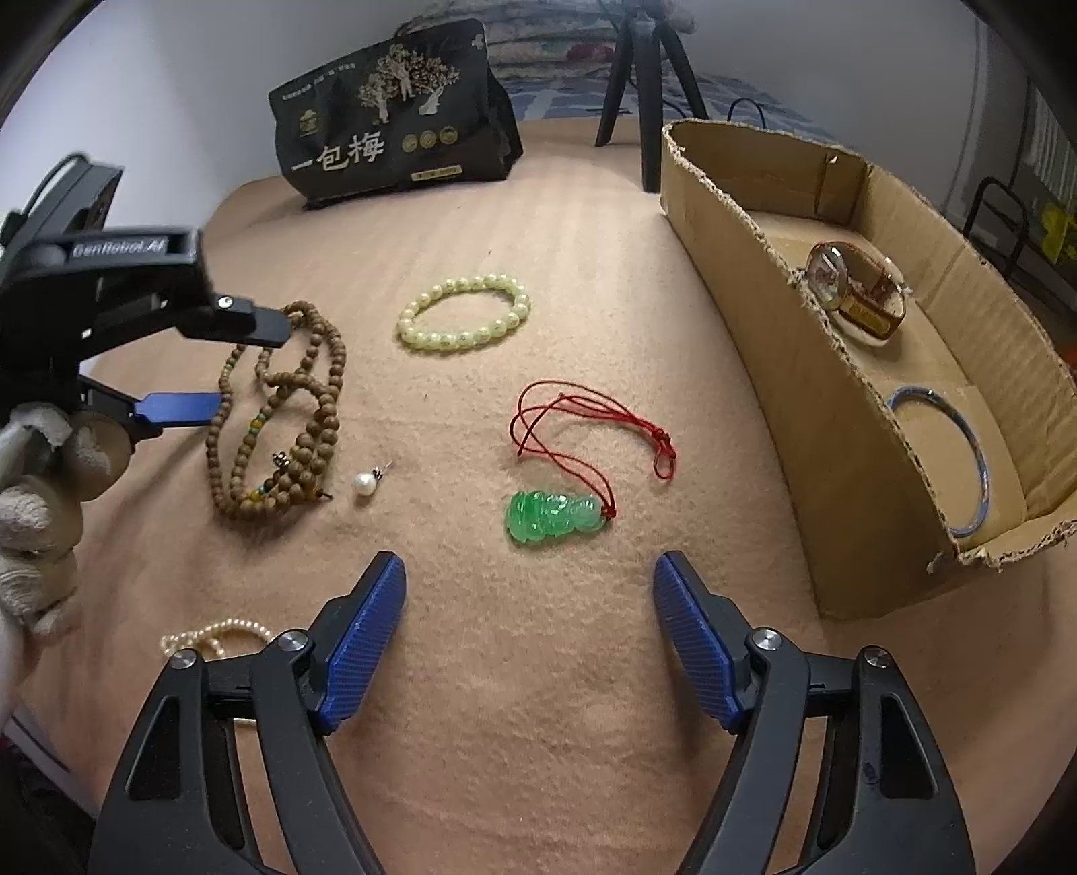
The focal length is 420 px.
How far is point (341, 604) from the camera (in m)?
0.087
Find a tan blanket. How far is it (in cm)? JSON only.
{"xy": [539, 707], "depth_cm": 10.0}
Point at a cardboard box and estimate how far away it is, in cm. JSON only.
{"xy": [775, 337], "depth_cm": 11.1}
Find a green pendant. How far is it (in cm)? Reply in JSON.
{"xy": [554, 515], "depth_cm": 12.9}
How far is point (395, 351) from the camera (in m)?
0.182
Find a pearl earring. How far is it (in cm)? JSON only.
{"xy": [367, 482], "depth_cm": 14.0}
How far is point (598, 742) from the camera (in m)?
0.092
